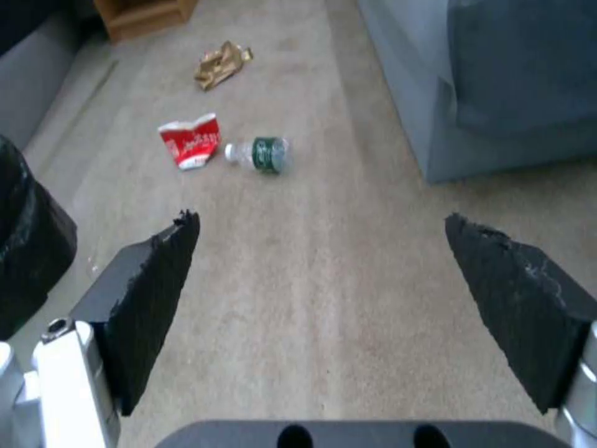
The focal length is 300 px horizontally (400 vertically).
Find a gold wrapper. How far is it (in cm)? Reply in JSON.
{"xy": [222, 63], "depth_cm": 103.9}
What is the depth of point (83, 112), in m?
1.131
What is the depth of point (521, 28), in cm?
37.3
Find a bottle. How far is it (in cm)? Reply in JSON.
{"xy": [266, 154], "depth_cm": 67.7}
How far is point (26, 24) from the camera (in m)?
1.169
